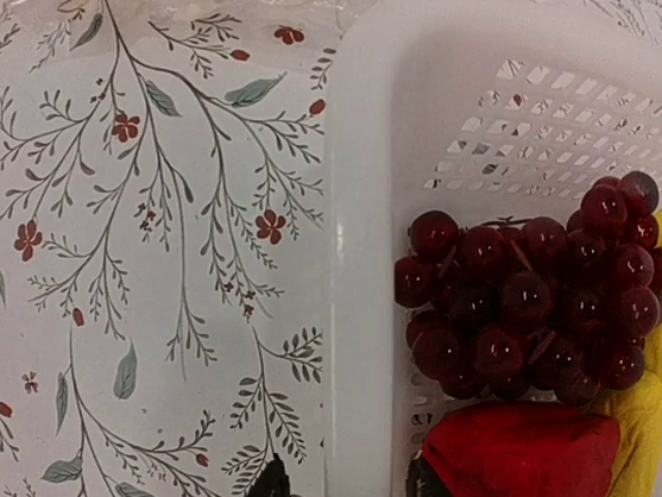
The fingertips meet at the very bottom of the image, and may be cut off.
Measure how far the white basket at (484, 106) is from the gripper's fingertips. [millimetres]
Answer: 114 mm away.
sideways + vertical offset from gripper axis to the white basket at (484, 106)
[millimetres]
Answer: Move the gripper 44 mm right and 84 mm up.
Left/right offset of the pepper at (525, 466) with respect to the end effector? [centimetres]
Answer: 6.1 cm right or so.
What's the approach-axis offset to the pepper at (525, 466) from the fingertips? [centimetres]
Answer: About 1.3 cm along the axis.
